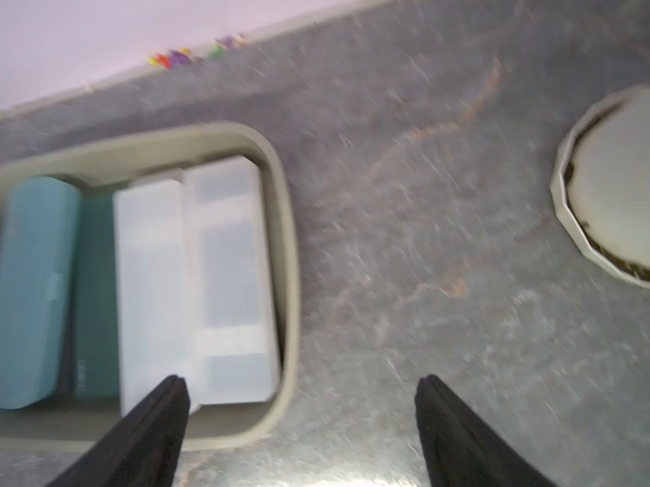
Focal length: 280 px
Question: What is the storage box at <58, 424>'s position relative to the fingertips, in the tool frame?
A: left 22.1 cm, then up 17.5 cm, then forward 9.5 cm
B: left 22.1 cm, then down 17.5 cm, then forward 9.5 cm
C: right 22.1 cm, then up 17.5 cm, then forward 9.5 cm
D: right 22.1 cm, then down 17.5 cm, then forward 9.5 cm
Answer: B

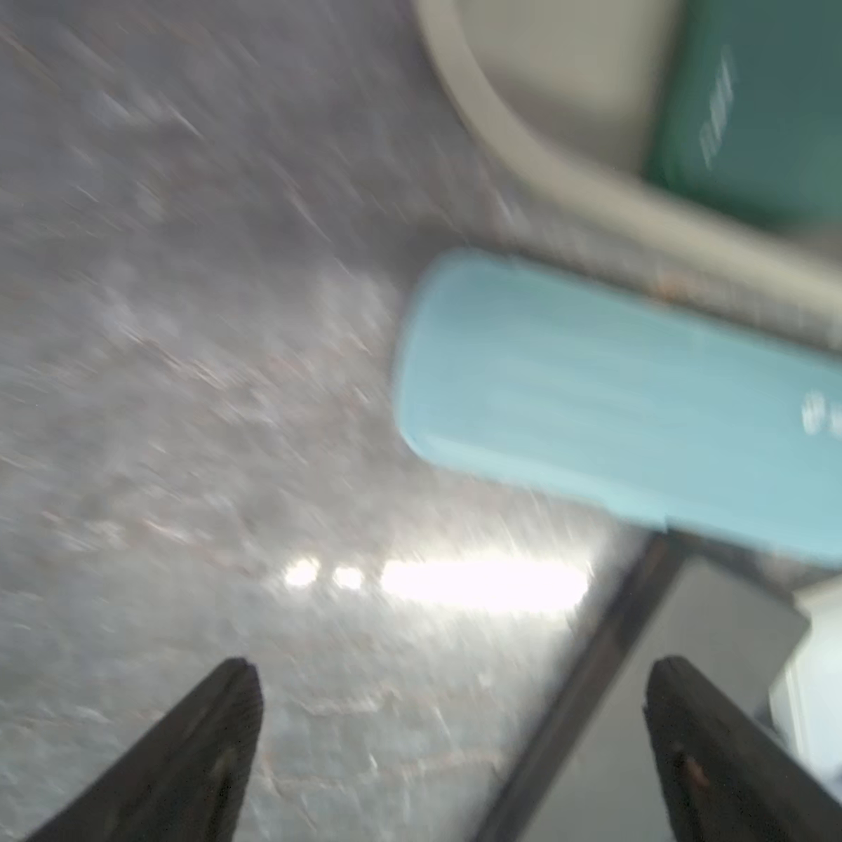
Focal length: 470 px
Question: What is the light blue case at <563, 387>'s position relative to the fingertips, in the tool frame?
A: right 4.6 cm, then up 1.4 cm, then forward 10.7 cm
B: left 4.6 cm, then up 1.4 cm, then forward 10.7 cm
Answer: A

